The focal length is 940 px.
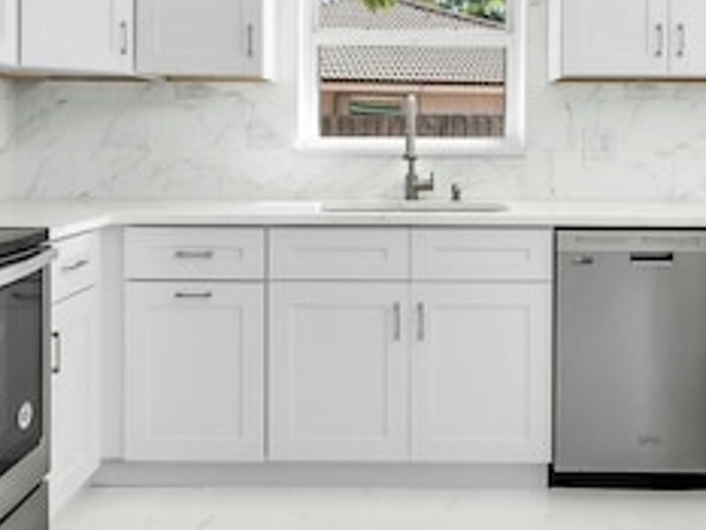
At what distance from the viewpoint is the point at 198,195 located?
3.74 meters

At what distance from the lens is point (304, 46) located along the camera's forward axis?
3.69 metres

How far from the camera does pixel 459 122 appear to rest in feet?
12.3

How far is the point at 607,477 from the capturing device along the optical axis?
10.3ft

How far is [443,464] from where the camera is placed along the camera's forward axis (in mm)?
3182

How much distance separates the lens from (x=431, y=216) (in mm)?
3063

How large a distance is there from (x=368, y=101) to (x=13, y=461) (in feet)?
6.45

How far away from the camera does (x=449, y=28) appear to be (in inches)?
146

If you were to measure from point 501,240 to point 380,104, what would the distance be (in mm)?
954

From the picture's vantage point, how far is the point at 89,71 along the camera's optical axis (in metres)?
3.21

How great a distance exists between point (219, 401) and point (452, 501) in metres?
0.81

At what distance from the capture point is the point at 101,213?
306 cm

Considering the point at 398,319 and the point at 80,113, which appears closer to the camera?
the point at 398,319

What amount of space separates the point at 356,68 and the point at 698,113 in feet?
4.47

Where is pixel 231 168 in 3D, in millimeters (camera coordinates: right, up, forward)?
(-470, 394, 3721)

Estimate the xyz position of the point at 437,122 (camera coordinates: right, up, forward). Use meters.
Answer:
(0.35, 0.58, 3.75)

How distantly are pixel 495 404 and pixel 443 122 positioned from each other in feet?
3.95

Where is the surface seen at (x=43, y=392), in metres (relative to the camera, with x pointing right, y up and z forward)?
(-0.79, -0.31, 2.53)

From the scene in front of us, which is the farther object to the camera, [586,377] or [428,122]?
[428,122]

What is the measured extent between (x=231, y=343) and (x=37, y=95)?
1.36 metres

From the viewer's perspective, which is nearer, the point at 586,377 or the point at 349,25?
the point at 586,377
